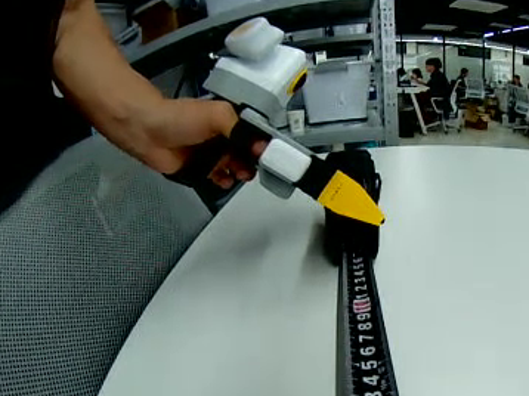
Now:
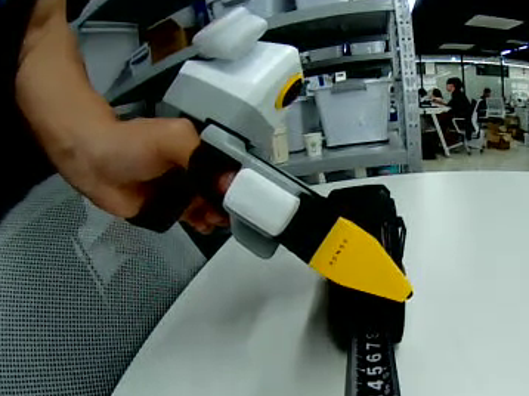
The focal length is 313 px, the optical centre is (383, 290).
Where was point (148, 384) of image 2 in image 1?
[170, 309]
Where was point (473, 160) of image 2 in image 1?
[450, 138]
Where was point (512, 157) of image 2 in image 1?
[489, 137]
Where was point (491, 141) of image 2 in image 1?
[469, 120]
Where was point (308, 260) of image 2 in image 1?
[316, 197]
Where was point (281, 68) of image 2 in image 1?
[294, 67]
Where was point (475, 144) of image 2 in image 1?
[452, 123]
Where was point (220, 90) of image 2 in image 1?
[251, 83]
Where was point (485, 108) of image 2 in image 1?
[464, 89]
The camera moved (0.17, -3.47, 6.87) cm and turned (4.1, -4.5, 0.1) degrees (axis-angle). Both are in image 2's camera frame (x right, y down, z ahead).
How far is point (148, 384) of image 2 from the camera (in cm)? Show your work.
In image 1: (170, 309)
Lens distortion: too large to triangulate
Depth by eye: about 17.3 cm
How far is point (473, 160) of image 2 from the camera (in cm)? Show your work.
In image 1: (450, 138)
Lens distortion: too large to triangulate
Depth by eye: about 380.3 cm
